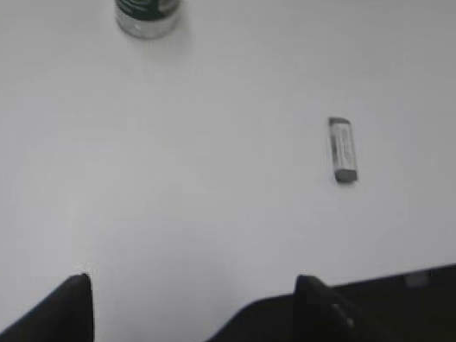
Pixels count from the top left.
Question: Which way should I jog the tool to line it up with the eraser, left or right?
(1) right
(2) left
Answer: 1

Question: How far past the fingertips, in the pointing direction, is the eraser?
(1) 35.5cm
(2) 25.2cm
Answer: 2

